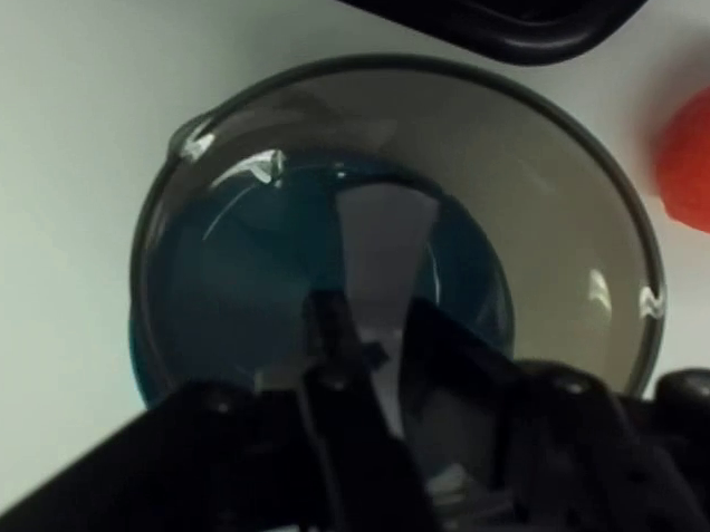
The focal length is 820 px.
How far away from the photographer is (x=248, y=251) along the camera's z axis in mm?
184

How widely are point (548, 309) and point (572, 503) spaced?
0.10 metres

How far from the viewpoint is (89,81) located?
303 mm

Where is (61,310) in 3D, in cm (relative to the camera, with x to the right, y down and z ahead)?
(-12.0, 1.9, 32.3)

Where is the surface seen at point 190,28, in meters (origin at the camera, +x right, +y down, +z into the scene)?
(-0.062, -0.090, 0.301)

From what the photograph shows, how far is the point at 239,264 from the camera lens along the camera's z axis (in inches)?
7.27

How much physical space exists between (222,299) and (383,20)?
158mm

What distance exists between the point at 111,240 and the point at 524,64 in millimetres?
167

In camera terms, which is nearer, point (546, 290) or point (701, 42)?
point (546, 290)

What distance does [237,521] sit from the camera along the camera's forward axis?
122 millimetres

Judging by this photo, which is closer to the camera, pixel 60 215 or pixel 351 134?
pixel 351 134

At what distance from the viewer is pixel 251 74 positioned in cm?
30.5

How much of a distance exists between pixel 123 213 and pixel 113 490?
0.23 metres

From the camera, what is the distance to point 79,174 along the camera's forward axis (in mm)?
311

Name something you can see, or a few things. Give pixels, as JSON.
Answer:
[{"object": "lid", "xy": [498, 173]}, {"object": "blue pot", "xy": [138, 360]}]

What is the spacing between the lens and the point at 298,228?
184 millimetres

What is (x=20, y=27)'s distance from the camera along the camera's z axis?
297 mm

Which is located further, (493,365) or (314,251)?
(314,251)
